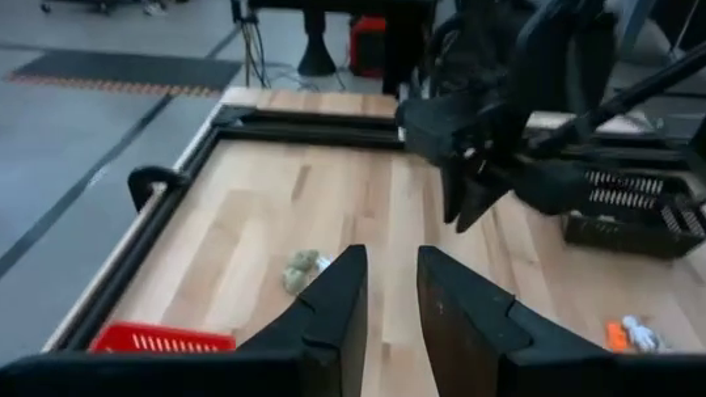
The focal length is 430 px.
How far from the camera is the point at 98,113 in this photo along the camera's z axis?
7.756ft

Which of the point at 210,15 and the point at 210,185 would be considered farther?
the point at 210,15

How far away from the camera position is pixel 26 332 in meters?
1.336

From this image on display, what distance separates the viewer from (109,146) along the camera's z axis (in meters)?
2.129

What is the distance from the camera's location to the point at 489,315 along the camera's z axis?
69mm

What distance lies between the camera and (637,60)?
117.98 inches

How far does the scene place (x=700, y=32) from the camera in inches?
109.67

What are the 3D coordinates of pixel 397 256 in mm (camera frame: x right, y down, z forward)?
(51, 66, 487)

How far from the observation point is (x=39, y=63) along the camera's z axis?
111.85 inches

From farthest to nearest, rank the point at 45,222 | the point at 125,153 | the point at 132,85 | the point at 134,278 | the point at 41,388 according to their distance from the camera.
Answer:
the point at 132,85, the point at 125,153, the point at 45,222, the point at 134,278, the point at 41,388

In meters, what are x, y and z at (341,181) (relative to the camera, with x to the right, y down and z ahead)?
(-0.017, -0.024, 0.590)

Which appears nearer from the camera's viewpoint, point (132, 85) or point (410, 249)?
point (410, 249)

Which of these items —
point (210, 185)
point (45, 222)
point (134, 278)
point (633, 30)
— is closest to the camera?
point (134, 278)

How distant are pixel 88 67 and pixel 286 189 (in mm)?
2942

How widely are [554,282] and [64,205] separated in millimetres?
1964

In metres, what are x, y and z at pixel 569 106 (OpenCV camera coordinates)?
(0.135, -0.058, 0.263)

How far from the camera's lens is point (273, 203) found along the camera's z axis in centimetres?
55.4

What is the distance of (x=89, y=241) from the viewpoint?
1.630m

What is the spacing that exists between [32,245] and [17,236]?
0.096 m

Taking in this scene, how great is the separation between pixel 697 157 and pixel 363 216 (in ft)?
1.633

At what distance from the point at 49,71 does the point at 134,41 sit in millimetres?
641

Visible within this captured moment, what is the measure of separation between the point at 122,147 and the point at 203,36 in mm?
1523

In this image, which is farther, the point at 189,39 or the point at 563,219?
the point at 189,39
